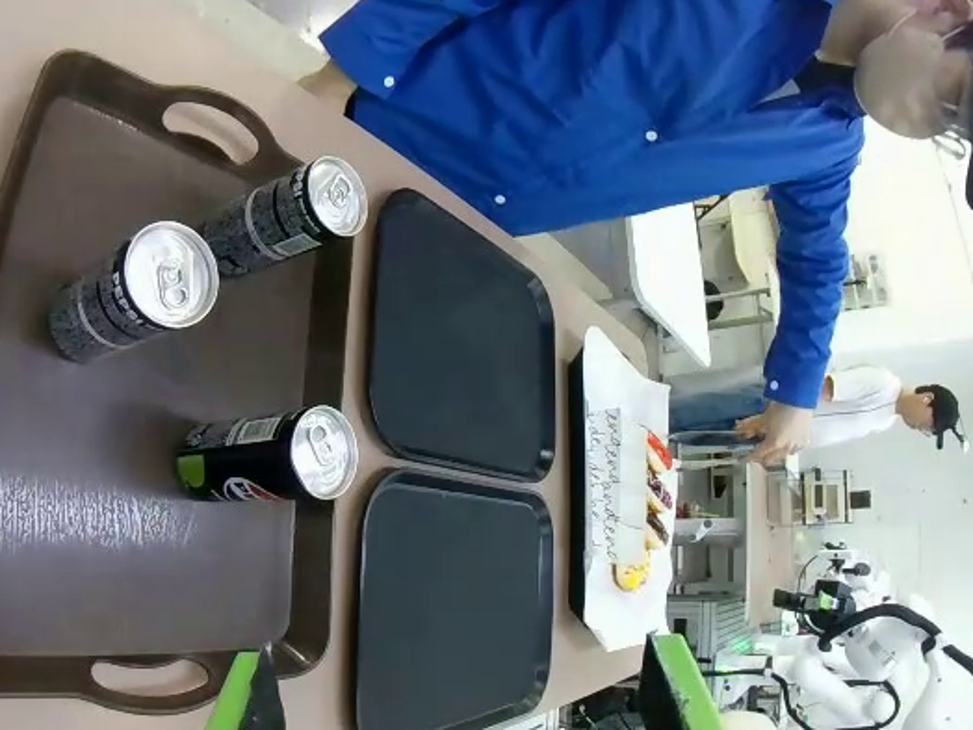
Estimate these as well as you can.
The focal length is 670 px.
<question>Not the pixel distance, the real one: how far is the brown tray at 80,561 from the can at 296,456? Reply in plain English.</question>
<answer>The can at 296,456 lies at a distance from the brown tray at 80,561 of about 15.4 centimetres.</answer>
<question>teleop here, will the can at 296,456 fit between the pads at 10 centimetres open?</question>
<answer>Yes</answer>
